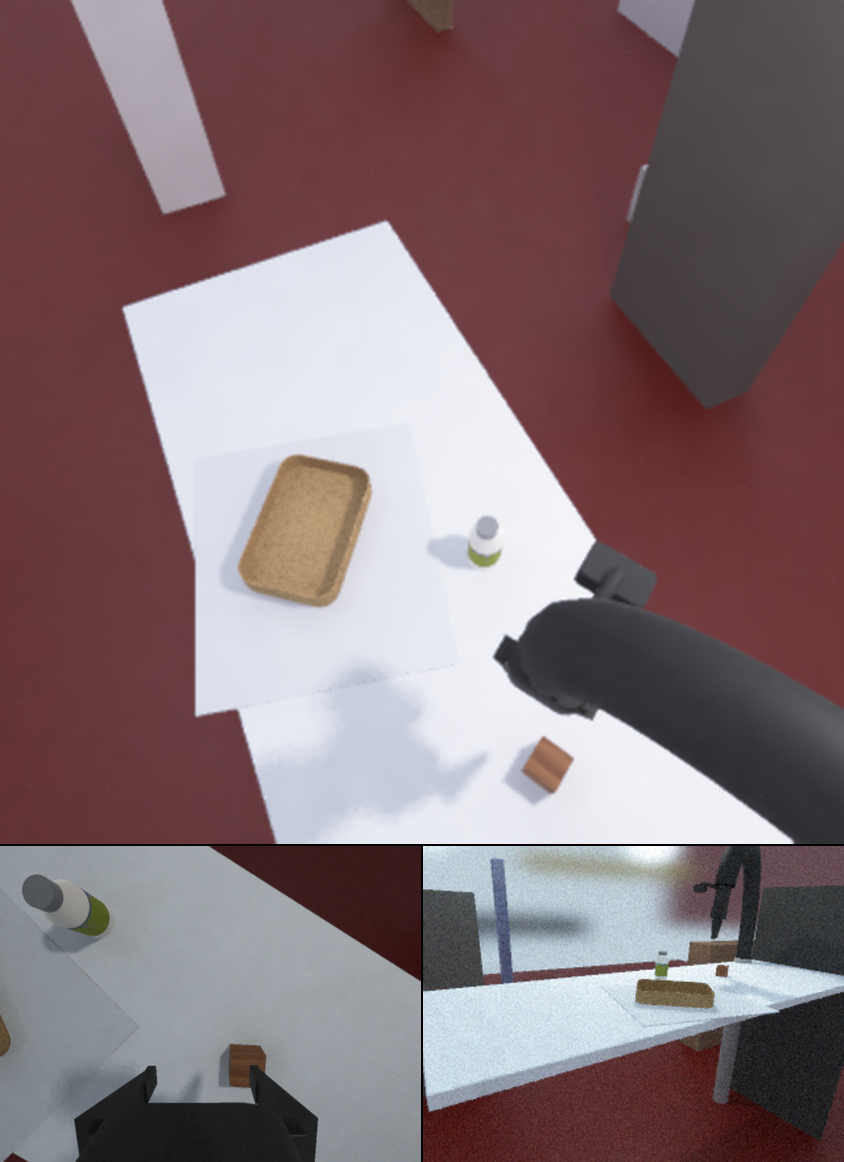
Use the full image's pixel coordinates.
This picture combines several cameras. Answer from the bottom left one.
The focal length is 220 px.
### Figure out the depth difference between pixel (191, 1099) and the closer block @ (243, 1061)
Roughly 5 cm farther from the camera.

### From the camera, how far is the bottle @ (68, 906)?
I'd estimate 23 cm.

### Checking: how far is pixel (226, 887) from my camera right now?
30 cm from the camera.

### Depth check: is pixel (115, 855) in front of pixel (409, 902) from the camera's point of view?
yes

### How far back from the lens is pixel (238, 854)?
It's roughly 109 cm from the lens.

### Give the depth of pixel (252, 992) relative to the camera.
The camera is 31 cm from pixel (252, 992).

